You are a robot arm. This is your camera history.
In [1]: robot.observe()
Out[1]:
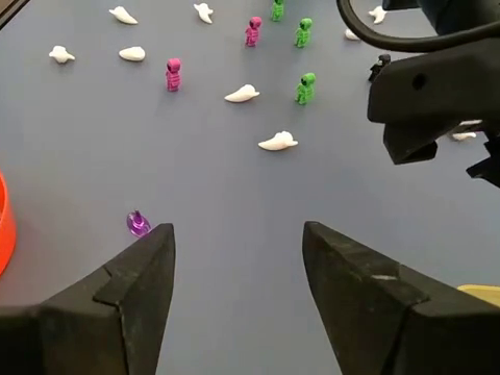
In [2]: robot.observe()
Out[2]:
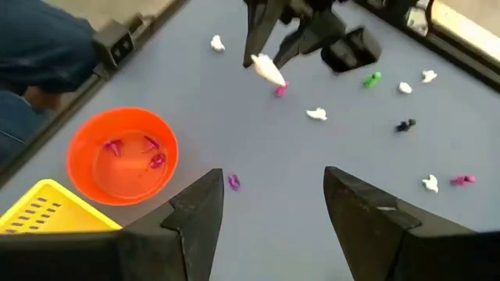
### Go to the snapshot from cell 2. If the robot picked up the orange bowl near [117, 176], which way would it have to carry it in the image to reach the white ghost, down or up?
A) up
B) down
A)

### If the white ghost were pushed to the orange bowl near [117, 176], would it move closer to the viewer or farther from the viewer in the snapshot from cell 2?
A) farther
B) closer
A)

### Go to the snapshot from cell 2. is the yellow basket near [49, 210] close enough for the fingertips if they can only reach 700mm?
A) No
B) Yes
B)

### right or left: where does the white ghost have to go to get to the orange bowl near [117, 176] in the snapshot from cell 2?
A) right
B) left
B)

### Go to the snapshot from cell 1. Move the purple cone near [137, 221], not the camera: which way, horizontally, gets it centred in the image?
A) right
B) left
A)

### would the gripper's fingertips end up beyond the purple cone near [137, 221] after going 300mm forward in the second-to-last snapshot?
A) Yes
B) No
A)

